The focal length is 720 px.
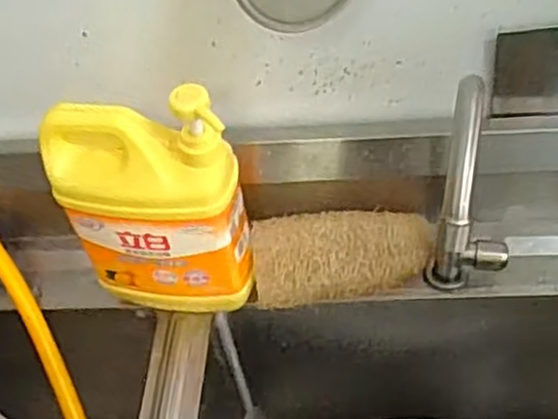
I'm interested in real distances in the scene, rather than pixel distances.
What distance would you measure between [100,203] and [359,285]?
24.2 cm

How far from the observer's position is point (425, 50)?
2.026 ft

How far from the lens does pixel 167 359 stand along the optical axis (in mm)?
648

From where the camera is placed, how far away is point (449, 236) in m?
0.434

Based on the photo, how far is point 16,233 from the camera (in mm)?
751

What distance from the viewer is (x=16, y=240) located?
74.7 cm

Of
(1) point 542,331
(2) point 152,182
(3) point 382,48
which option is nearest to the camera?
(2) point 152,182

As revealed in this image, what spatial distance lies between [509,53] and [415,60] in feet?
0.264

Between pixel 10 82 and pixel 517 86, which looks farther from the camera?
pixel 10 82

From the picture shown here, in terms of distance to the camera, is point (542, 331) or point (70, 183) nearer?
point (70, 183)

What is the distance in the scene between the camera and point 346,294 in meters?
0.657

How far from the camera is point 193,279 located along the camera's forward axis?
2.044ft

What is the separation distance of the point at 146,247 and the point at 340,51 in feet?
0.772

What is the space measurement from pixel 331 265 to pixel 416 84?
179 millimetres

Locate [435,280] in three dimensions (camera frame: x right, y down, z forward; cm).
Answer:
(14.7, 6.6, 67.0)

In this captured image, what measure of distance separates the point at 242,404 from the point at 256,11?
47.2 centimetres

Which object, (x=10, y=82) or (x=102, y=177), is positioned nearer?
(x=102, y=177)

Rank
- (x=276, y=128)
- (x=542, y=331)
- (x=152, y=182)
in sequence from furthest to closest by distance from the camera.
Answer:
1. (x=542, y=331)
2. (x=276, y=128)
3. (x=152, y=182)

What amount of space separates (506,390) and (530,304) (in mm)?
125

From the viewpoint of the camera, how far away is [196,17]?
0.606 m

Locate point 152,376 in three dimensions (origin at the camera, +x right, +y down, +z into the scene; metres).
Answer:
(-0.111, 0.147, 0.638)

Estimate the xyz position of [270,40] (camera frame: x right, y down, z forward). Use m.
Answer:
(-0.007, -0.145, 0.617)

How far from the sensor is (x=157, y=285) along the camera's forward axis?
2.110ft
